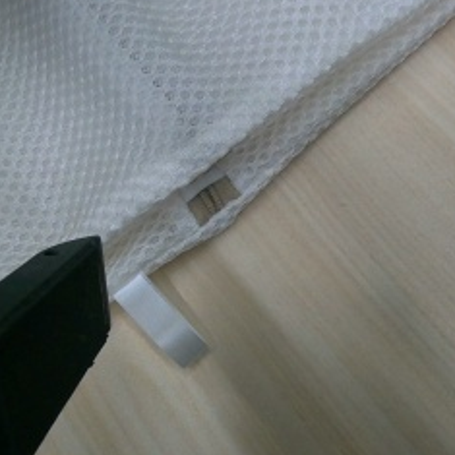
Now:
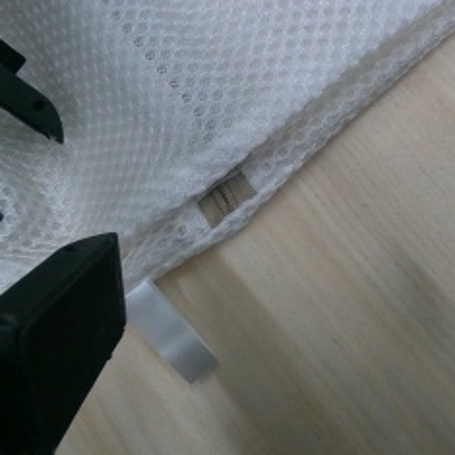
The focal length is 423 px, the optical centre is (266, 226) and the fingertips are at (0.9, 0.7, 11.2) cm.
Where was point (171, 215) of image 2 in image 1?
[157, 209]
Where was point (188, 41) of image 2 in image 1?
[172, 45]
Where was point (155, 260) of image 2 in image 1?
[148, 256]
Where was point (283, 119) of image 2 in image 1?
[261, 117]
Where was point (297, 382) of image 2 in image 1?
[282, 367]
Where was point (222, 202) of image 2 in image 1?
[210, 203]
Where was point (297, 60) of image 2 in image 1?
[273, 65]
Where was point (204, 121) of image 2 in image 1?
[187, 118]
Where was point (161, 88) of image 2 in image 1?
[145, 86]
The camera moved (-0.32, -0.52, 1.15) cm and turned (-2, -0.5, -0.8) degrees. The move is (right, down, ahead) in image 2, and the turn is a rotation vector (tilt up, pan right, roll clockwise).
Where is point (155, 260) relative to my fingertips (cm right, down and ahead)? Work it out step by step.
In image 1: (148, 256)
Lens distortion: small
With the camera's turn undone = (148, 256) rotated by (2, 0.5, 0.8) degrees = (152, 240)
Shift in y = 240 − 260 = -20 px
Pixels from centre = 240 − 226 = 14 px
Depth = (focal length × move down − pixels from centre × move ahead) / shift = (423 × (-0.52) − 14 × 1.15) / (-20) = (-219.96 − 16.1) / (-20) = -236.06 / (-20) = 11.8 cm
Right of the camera = (x − centre x) × depth / focal length = (155 − 266) × 11.8 / 423 = -3.1 cm
Down from the camera = (y − centre y) × depth / focal length = (260 − 226) × 11.8 / 423 = 0.9 cm
From the fingertips = (right, down, depth) − fingertips = (-3.1, 0.9, 11.8) − (0.9, 0.7, 11.2) = (-4.0, 0.2, 0.6) cm
Between the fingers? maybe
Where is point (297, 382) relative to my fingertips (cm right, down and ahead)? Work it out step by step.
In image 1: (282, 367)
Lens distortion: small
With the camera's turn undone = (282, 367) rotated by (2, 0.5, 0.8) degrees = (284, 351)
Shift in y = 351 − 382 = -31 px
Pixels from centre = 351 − 226 = 125 px
Depth = (focal length × move down − pixels from centre × move ahead) / shift = (423 × (-0.52) − 125 × 1.15) / (-31) = (-219.96 − 143.75) / (-31) = -363.71 / (-31) = 11.7 cm
Right of the camera = (x − centre x) × depth / focal length = (297 − 266) × 11.7 / 423 = 0.9 cm
Down from the camera = (y − centre y) × depth / focal length = (382 − 226) × 11.7 / 423 = 4.3 cm
From the fingertips = (right, down, depth) − fingertips = (0.9, 4.3, 11.7) − (0.9, 0.7, 11.2) = (0.0, 3.6, 0.5) cm
Between the fingers? no
